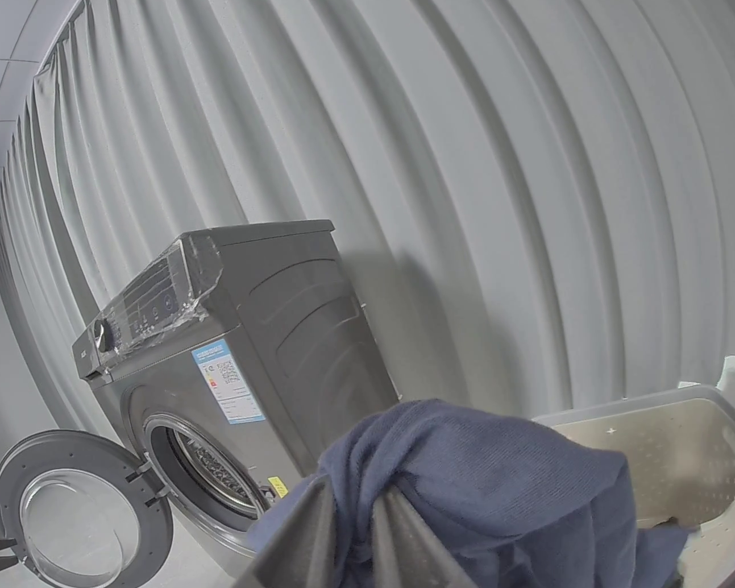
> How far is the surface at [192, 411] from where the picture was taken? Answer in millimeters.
Maybe 380 millimeters.
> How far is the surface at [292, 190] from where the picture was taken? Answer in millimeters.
Maybe 893 millimeters.
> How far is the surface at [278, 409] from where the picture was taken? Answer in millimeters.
Maybe 336 millimeters.
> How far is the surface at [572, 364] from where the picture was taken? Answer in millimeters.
Maybe 779 millimeters.
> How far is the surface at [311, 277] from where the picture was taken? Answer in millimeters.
Maybe 514 millimeters.
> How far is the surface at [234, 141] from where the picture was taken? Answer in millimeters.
Maybe 820 millimeters.
